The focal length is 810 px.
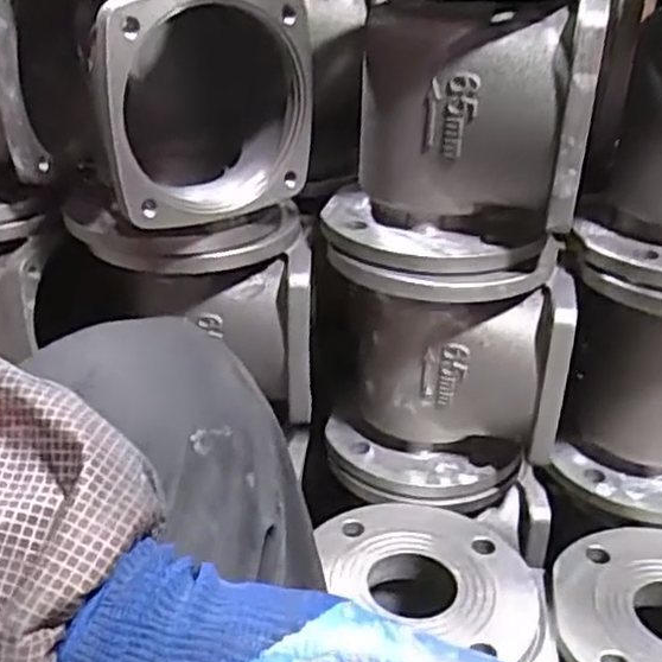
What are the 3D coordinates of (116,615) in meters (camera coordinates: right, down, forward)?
(-0.066, 0.088, 0.247)

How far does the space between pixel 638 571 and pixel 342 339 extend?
316mm

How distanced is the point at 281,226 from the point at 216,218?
79 millimetres

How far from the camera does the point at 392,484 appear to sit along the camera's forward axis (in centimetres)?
66.5

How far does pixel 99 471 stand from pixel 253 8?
1.181 feet

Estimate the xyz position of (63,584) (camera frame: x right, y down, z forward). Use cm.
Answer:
(-7.7, 7.3, 23.1)

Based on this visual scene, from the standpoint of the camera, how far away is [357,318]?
723mm

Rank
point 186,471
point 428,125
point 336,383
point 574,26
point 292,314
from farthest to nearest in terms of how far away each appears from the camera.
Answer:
point 336,383
point 292,314
point 428,125
point 574,26
point 186,471

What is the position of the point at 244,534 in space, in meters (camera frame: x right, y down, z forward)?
(-0.036, 0.085, 0.335)

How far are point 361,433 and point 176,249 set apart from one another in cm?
23.1

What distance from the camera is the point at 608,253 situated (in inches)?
22.56

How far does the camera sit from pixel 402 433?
68.3 centimetres

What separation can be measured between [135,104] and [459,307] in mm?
315

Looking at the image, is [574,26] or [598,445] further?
[598,445]

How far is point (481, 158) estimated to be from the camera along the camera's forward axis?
54.7 centimetres

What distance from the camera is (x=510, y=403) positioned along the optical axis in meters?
0.623

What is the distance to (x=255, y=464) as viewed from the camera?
0.339m

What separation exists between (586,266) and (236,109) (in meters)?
0.288

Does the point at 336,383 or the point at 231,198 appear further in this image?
the point at 336,383

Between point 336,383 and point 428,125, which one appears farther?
point 336,383

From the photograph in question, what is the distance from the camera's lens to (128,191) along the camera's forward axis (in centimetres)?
54.0

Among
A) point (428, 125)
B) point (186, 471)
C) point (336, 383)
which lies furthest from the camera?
point (336, 383)

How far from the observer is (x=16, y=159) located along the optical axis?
1.995 feet
